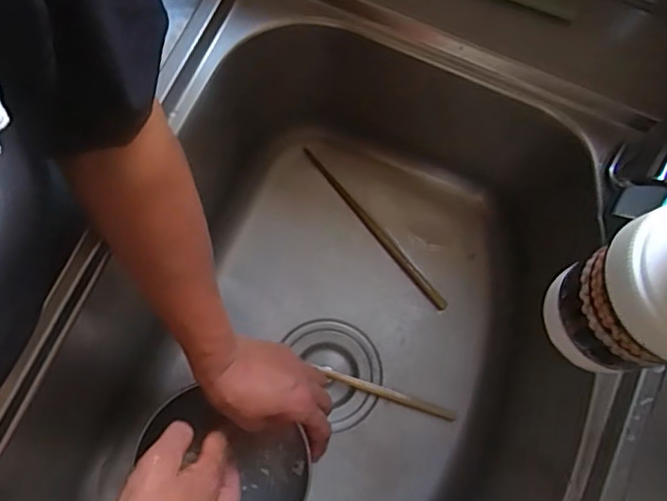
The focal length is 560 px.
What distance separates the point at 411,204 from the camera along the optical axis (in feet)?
1.96

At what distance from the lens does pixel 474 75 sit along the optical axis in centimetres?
43.5

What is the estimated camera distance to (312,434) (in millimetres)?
469

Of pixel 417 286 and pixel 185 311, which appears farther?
pixel 417 286

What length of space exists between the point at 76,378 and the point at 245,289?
18.1 centimetres

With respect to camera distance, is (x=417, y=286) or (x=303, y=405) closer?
(x=303, y=405)

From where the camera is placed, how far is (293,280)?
589mm

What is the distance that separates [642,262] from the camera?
0.15 meters

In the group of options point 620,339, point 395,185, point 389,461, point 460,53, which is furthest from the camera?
point 395,185

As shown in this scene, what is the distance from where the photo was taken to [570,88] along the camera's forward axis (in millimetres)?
416

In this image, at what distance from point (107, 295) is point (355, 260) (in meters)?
0.27

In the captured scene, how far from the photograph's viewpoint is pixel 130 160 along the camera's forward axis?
29.1 cm

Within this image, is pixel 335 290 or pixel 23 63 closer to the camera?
pixel 23 63

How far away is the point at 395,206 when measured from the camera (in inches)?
23.77

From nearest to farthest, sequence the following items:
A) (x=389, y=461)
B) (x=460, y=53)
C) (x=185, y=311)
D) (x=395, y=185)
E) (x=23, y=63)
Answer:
1. (x=23, y=63)
2. (x=185, y=311)
3. (x=460, y=53)
4. (x=389, y=461)
5. (x=395, y=185)

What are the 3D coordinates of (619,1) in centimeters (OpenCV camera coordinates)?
(23.8, -20.8, 46.6)

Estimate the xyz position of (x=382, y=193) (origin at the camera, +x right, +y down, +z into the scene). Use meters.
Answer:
(0.052, -0.062, 0.605)

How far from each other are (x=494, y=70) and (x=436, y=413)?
0.32 metres

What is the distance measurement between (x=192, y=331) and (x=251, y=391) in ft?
0.25

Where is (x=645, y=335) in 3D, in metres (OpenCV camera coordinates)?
(0.084, 0.023, 0.150)

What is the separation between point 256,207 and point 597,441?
1.274 ft

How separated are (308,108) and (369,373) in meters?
0.28

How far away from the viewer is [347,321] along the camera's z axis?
576 millimetres
